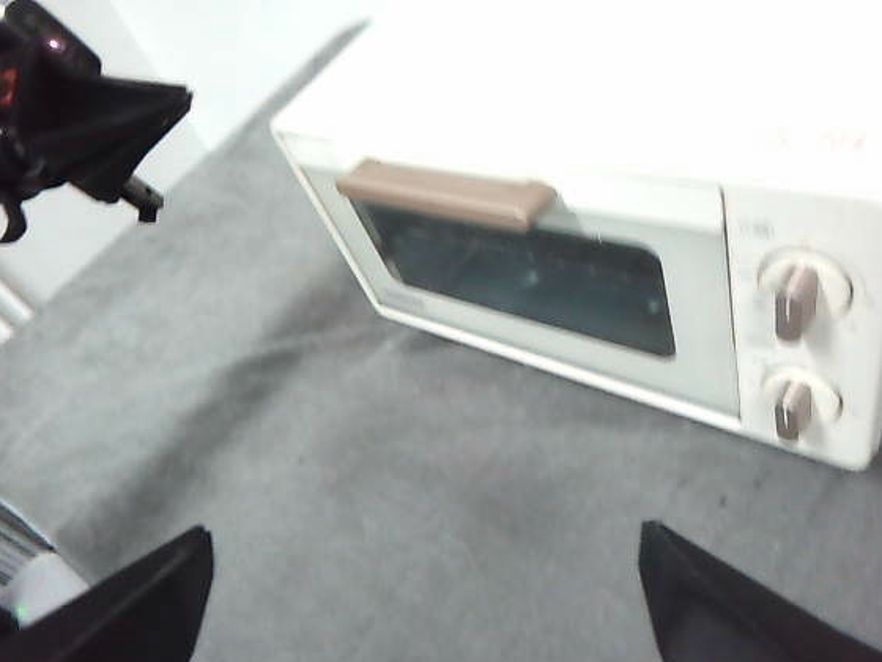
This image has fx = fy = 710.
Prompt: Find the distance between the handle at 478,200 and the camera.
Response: 35.5 cm.

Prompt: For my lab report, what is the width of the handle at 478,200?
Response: 2.5 cm.

